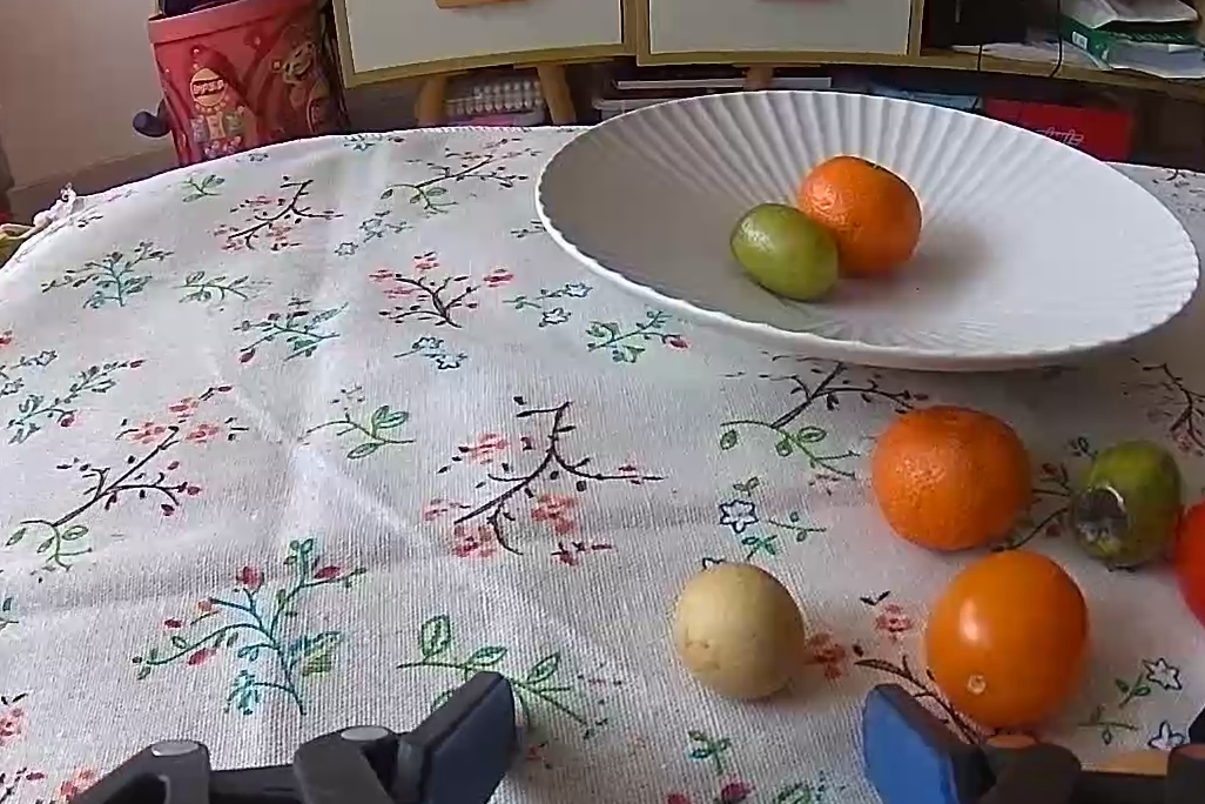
Q1. Is the small green fruit @ [789, 255] less than 2.1 inches wide from edge to edge?
A1. yes

Q2. To head to the orange tomato @ [1005, 637], should the white ribbed plate @ [1044, 255] move down or up in the image?
A2. down

Q3. The small green fruit @ [789, 255] doesn't move, so does the orange tomato @ [1005, 637] have to travel farther from the camera or closer to the camera to get to it?
A3. farther

Q4. Is the small green fruit @ [789, 255] down or up from the orange tomato @ [1005, 637], going by the image?
A4. up

Q5. Could you check if the white ribbed plate @ [1044, 255] is to the left or right of the small green fruit @ [789, 255] in this image?
A5. right

Q6. Getting the orange tomato @ [1005, 637] to the small green fruit @ [789, 255] means moving it which way on screen, right or left?
A6. left

Q7. What depth direction, closer to the camera or farther from it, takes the orange tomato @ [1005, 637] to the white ribbed plate @ [1044, 255]?
A7. farther

